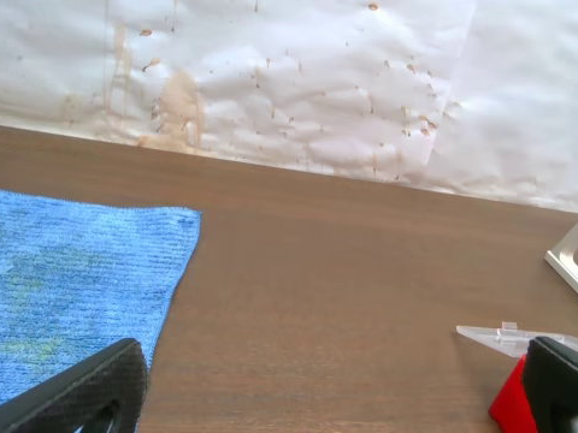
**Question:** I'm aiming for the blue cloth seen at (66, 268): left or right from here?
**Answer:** left

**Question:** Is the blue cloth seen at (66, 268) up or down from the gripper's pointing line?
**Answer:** down

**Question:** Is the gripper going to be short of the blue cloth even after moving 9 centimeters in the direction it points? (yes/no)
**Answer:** yes

